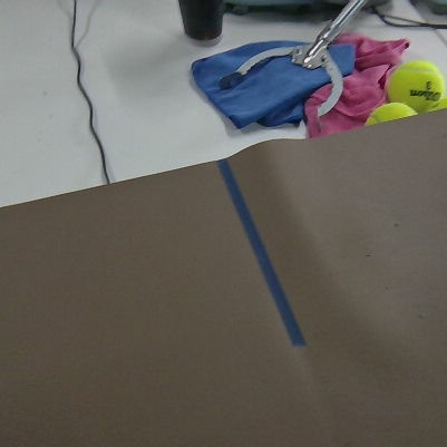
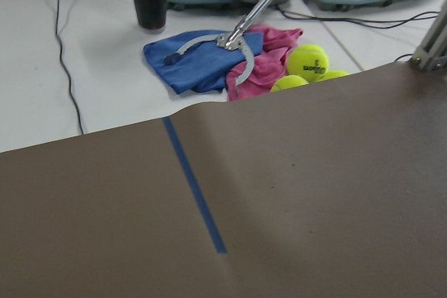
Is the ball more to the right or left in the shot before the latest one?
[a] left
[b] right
[b]
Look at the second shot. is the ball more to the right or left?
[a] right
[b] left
[a]
